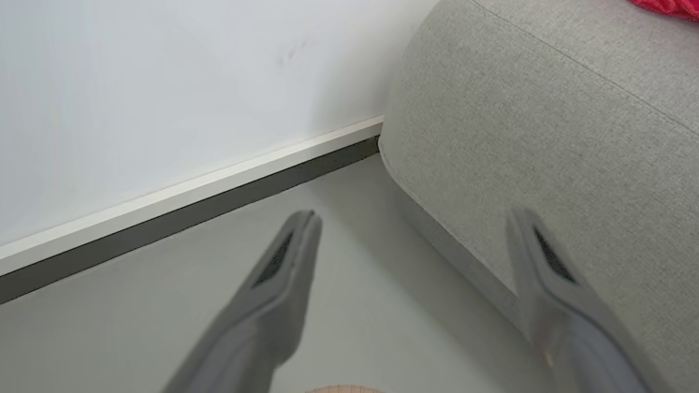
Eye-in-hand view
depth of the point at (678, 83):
31.6 cm
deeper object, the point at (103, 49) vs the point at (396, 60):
the point at (396, 60)
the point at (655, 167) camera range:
30.7 cm
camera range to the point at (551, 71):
35.8 cm
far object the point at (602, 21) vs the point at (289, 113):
the point at (289, 113)
